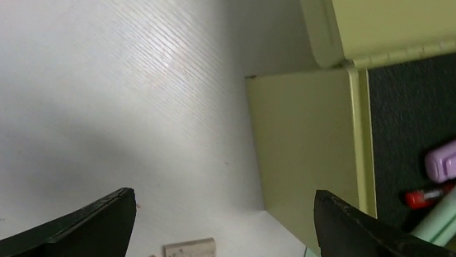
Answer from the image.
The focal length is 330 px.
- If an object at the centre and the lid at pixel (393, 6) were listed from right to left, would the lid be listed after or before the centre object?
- Before
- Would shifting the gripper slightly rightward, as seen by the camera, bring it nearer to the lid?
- Yes
